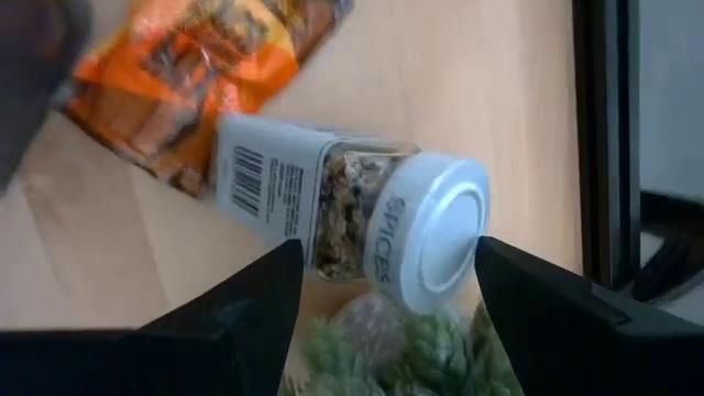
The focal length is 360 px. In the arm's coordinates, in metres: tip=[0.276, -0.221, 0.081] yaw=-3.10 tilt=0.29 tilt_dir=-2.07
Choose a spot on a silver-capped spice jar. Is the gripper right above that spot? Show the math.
Silver-capped spice jar: at (352, 215)
Spot straight below the gripper: (385, 258)
Error right in the picture ≈ -0.011 m
Error up in the picture ≈ 0.014 m
Picture right, in the arm's axes = (cos(yaw), sin(yaw)) = (cos(-3.10), sin(-3.10)) = (-0.999, -0.042)
Picture up, in the arm's axes = (-sin(yaw), cos(yaw)) = (0.042, -0.999)
Move = error right * picture right + error up * picture up = -0.011 * (-0.999, -0.042) + 0.014 * (0.042, -0.999) = (0.012, -0.014) m
New position = tip + move = (0.276, -0.221) + (0.012, -0.014) = (0.288, -0.235) m
Distance to move = sqrt(0.012^2 + (-0.014)^2) = 0.018 m
Lined up (within 0.02 m)? 0.018 < 0.02, so yes
